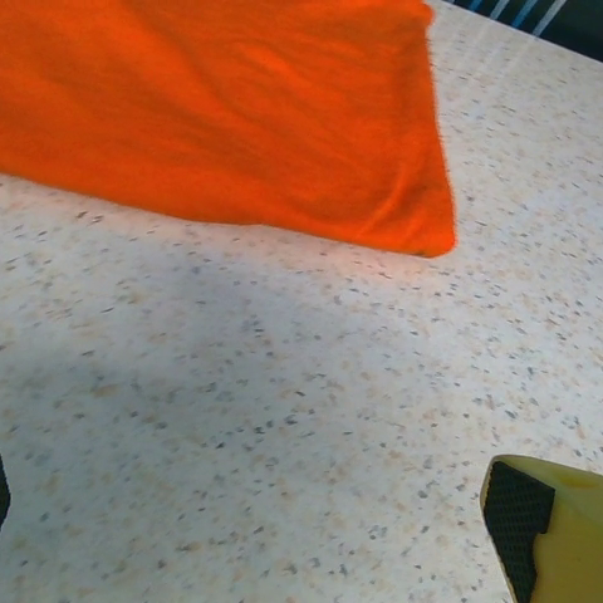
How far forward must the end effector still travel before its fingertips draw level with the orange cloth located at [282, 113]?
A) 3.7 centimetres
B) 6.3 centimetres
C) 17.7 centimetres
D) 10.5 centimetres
C
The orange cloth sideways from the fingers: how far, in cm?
right 1.8 centimetres
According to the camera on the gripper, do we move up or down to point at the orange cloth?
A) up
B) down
A
